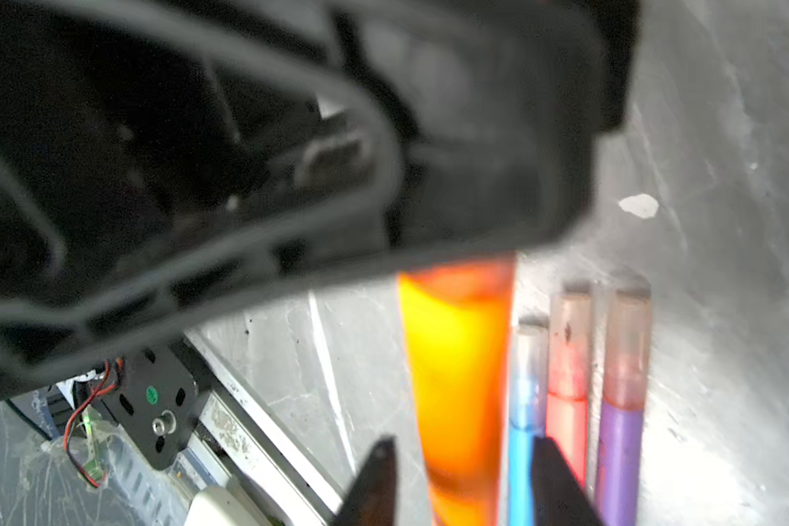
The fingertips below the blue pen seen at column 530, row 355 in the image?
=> yes
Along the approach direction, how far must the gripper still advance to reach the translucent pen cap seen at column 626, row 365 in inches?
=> approx. 2.1 in
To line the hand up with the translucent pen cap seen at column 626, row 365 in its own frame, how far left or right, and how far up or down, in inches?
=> 2.4 in to the right, 1.2 in down
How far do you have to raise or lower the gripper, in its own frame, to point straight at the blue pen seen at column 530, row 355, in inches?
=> 1.6 in down
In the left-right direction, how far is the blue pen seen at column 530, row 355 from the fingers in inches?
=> 1.2 in to the right
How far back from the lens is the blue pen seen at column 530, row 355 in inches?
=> approx. 6.9 in
